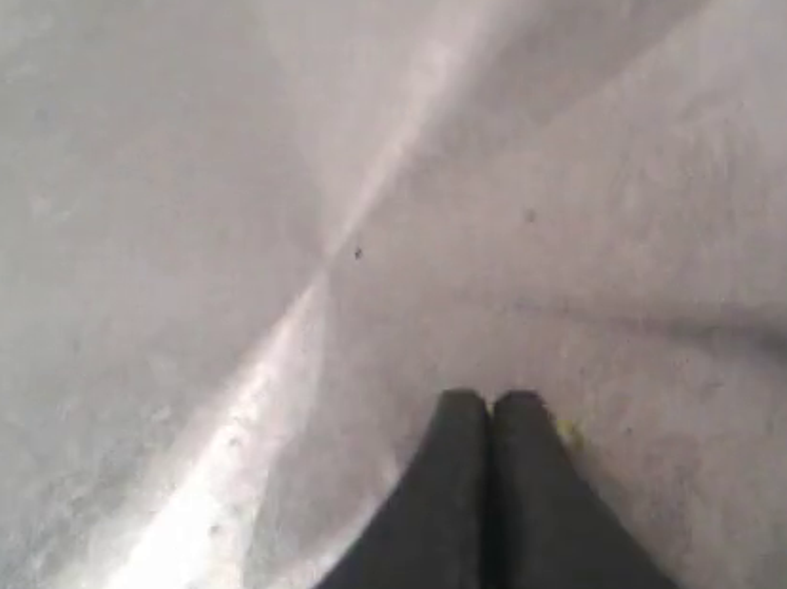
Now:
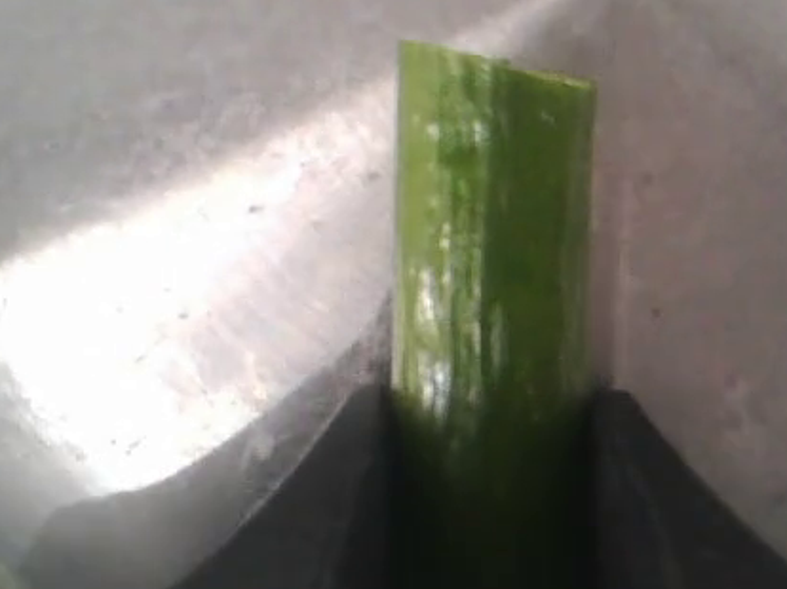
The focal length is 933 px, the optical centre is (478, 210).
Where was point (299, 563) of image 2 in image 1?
on the gripper
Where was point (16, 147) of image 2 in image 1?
out of view
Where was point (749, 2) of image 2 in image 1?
[421, 263]
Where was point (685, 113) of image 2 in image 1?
[402, 357]
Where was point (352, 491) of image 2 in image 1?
on the gripper
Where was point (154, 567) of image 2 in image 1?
out of view
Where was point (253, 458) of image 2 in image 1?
out of view
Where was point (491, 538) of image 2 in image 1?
out of view
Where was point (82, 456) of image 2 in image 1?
out of view
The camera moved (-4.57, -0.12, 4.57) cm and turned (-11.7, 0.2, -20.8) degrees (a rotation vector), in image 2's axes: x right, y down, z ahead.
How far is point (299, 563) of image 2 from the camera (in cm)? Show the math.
In image 1: it moves with the camera, so can't triangulate
Depth by eye ≈ 7.8 cm
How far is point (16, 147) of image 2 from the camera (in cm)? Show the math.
In image 1: out of view, so can't triangulate
Depth by eye ≈ 12.7 cm
